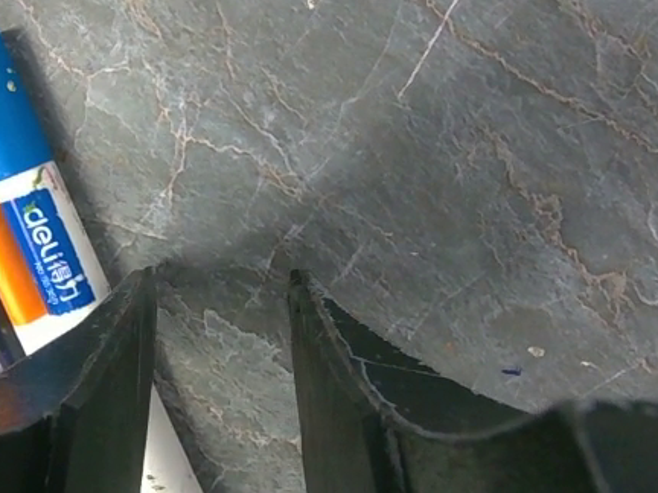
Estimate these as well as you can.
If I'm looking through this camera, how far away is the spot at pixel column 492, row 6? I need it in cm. Around 13.9 centimetres.
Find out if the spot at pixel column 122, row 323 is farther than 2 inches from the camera Yes.
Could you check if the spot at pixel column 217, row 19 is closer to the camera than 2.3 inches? No.
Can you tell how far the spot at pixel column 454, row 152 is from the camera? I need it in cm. About 14.8 centimetres from the camera.
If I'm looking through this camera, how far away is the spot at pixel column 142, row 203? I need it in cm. Close to 14.7 centimetres.
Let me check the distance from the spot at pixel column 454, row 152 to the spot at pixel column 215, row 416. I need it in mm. About 85 millimetres apart.
